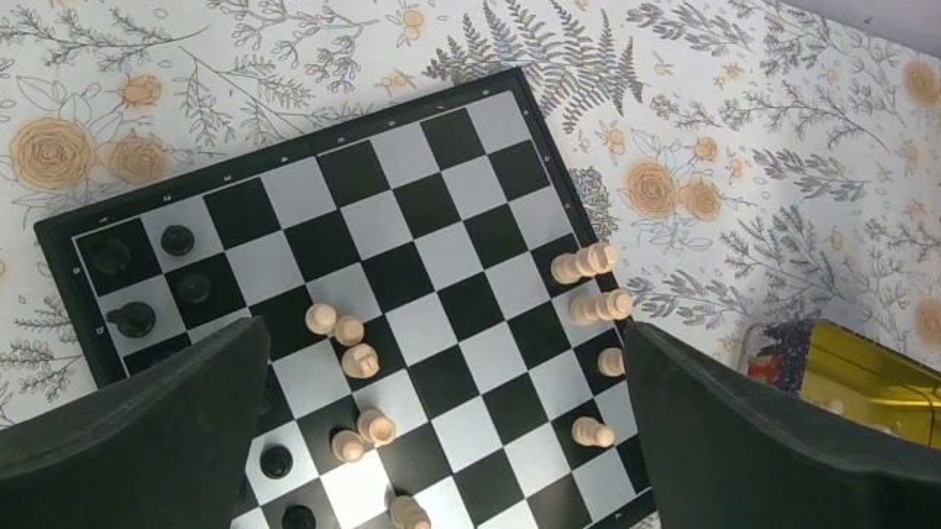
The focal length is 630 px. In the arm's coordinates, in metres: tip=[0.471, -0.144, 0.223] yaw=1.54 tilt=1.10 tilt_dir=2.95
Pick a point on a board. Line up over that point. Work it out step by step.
Board: pixel (401, 218)
Spot straight below the gripper: (348, 358)
Error right in the image ≈ 0.030 m
Error up in the image ≈ 0.080 m
Image right, in the arm's axes = (cos(yaw), sin(yaw)) = (cos(1.54), sin(1.54)) = (0.031, 1.000)
Image up, in the arm's axes = (-sin(yaw), cos(yaw)) = (-1.000, 0.031)
Move = error right × image right + error up × image up = 0.030 × (0.031, 1.000) + 0.080 × (-1.000, 0.031) = (-0.079, 0.032) m
Target = tip + move = (0.471, -0.144) + (-0.079, 0.032) = (0.392, -0.112) m
Length of the move = √((-0.079)² + 0.032²) = 0.085 m
Lined up to begin with (within 0.02 m)? 0.085 ≥ 0.02, so no
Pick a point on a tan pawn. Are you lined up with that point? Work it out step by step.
Tan pawn: pixel (409, 515)
Spot straight below the gripper: (348, 358)
Error right in the image ≈ 0.032 m
Error up in the image ≈ -0.075 m
Image right, in the arm's axes = (cos(yaw), sin(yaw)) = (cos(1.54), sin(1.54)) = (0.031, 1.000)
Image up, in the arm's axes = (-sin(yaw), cos(yaw)) = (-1.000, 0.031)
Move = error right × image right + error up × image up = 0.032 × (0.031, 1.000) + (-0.075) × (-1.000, 0.031) = (0.076, 0.030) m
Target = tip + move = (0.471, -0.144) + (0.076, 0.030) = (0.547, -0.114) m
Length of the move = √(0.076² + 0.030²) = 0.082 m
Lined up (within 0.02 m)? 0.082 ≥ 0.02, so no
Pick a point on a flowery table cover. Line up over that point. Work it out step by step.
Flowery table cover: pixel (95, 43)
Spot straight below the gripper: (348, 358)
Error right in the image ≈ -0.139 m
Error up in the image ≈ 0.169 m
Image right, in the arm's axes = (cos(yaw), sin(yaw)) = (cos(1.54), sin(1.54)) = (0.031, 1.000)
Image up, in the arm's axes = (-sin(yaw), cos(yaw)) = (-1.000, 0.031)
Move = error right × image right + error up × image up = -0.139 × (0.031, 1.000) + 0.169 × (-1.000, 0.031) = (-0.173, -0.134) m
Target = tip + move = (0.471, -0.144) + (-0.173, -0.134) = (0.298, -0.278) m
Length of the move = √((-0.173)² + (-0.134)²) = 0.219 m
Lined up to begin with (within 0.02 m)? 0.219 ≥ 0.02, so no
